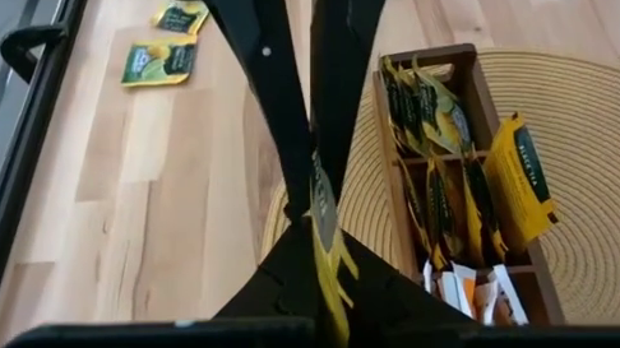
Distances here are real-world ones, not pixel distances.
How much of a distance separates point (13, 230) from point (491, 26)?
0.477m

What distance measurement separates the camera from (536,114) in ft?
1.115

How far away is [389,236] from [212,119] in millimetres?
194

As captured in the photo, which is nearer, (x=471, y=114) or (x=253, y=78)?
(x=253, y=78)

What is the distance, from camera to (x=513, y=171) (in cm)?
22.9

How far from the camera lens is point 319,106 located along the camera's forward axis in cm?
9.6

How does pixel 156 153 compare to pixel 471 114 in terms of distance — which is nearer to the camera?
pixel 471 114

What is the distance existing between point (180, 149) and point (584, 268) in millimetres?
325

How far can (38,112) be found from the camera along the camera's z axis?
0.406 meters

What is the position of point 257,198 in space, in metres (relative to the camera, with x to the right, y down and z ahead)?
(-0.044, 0.020, 0.341)

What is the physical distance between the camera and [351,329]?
72 mm

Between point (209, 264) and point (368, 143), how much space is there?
161 mm

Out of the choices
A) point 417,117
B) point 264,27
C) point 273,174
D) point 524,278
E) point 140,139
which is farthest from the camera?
point 140,139

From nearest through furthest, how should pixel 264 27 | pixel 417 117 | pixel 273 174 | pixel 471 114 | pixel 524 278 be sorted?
pixel 264 27
pixel 524 278
pixel 417 117
pixel 471 114
pixel 273 174

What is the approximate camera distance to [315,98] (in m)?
0.099

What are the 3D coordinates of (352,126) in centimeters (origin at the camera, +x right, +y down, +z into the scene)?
(1.0, -1.1, 9.7)

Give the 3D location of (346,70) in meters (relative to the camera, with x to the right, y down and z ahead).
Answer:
(0.008, -0.024, 0.094)

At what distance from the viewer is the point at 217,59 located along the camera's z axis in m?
0.418

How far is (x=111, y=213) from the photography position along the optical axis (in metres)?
0.353

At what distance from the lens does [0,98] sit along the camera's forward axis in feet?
5.577

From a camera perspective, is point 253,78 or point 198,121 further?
point 198,121

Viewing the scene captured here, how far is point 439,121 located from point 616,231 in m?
0.140

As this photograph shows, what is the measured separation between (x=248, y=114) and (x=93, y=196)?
0.160m
